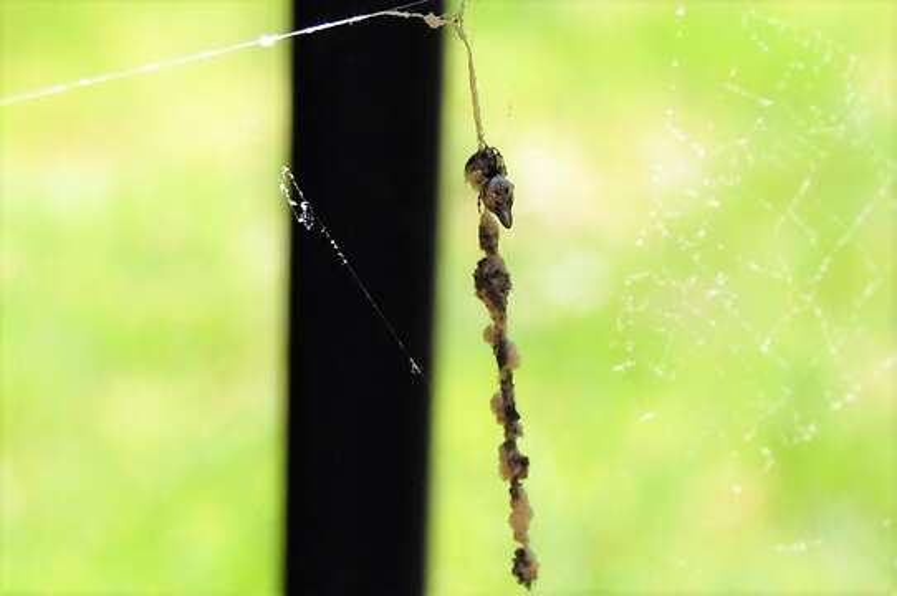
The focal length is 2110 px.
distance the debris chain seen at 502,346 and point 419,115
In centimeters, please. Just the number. 2.8
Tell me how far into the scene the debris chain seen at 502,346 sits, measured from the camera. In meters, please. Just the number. 0.203
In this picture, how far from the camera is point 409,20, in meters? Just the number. 0.213
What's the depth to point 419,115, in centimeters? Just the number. 21.6
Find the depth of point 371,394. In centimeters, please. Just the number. 22.2
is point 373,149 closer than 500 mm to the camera yes
